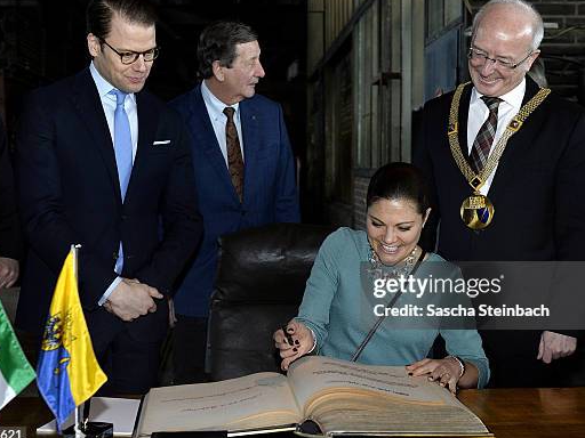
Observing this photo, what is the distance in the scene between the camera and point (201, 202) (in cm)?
285

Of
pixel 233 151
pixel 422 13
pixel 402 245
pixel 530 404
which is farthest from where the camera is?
pixel 422 13

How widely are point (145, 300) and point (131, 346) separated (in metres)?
0.15

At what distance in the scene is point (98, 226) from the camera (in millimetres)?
2132

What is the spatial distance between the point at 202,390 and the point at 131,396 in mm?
182

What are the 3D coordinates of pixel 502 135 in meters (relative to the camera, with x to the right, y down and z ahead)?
(0.58, -0.23, 2.28)

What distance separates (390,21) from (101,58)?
4.04 m

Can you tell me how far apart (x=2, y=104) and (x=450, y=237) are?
5979 millimetres

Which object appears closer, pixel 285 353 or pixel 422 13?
pixel 285 353

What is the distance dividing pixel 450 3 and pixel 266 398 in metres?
3.10

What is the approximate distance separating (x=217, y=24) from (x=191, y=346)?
3.70ft

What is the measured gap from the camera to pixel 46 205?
207 centimetres

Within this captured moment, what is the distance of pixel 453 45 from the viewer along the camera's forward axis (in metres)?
3.92

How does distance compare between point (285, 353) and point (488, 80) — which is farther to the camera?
point (488, 80)

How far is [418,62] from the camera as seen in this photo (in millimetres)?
5119

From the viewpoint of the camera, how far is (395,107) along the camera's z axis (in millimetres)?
5671

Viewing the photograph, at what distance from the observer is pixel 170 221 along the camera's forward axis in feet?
7.56

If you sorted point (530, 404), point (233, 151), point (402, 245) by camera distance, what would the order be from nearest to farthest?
point (530, 404)
point (402, 245)
point (233, 151)

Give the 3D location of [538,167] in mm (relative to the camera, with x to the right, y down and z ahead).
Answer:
(662, -140, 2231)

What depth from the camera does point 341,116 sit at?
9.82 meters

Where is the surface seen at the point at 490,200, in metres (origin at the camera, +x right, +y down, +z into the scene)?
(0.54, -0.05, 2.26)

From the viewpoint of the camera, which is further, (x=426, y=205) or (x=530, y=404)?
(x=426, y=205)

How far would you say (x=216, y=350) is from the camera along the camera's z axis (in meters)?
2.12
